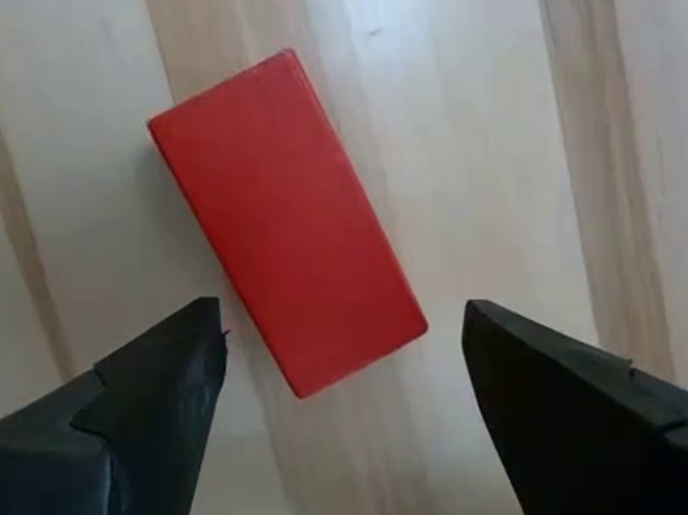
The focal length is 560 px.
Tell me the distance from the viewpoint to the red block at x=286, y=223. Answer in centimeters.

Its depth is about 10.0 centimeters.

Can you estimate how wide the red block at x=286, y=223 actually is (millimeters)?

Roughly 29 millimeters.

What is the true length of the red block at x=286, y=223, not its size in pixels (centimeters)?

5.9 centimeters or so.

